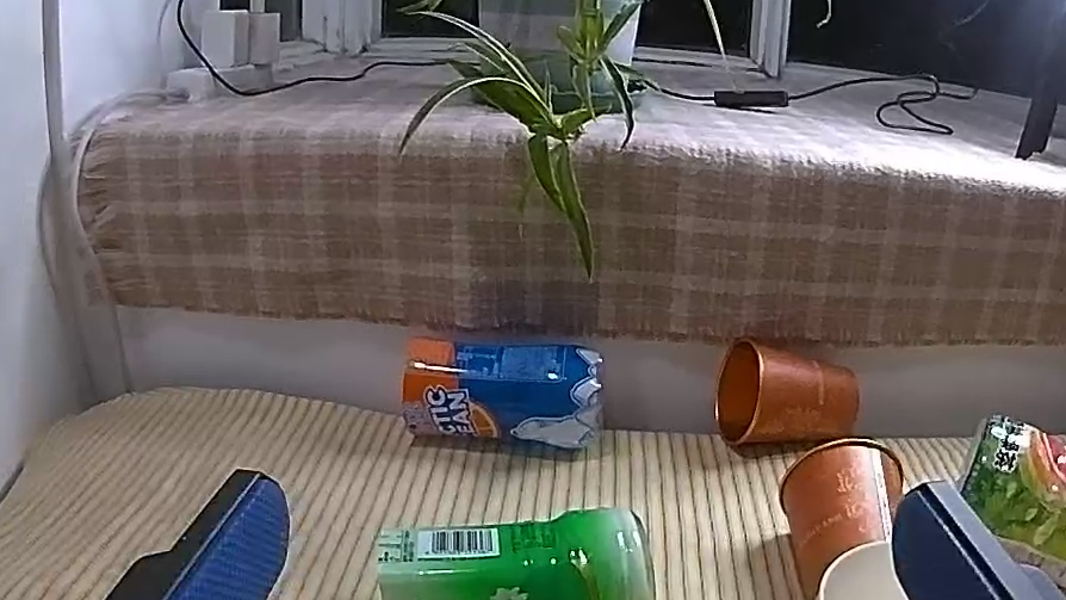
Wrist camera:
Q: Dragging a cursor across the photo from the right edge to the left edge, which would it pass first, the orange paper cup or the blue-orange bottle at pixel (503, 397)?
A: The orange paper cup
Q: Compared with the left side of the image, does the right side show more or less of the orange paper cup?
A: More
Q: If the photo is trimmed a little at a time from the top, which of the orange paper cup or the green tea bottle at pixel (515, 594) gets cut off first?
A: The orange paper cup
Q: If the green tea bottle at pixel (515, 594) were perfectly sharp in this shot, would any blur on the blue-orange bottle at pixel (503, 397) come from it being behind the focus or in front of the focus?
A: Behind the focus
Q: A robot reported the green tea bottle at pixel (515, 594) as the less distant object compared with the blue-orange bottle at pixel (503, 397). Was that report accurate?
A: Yes
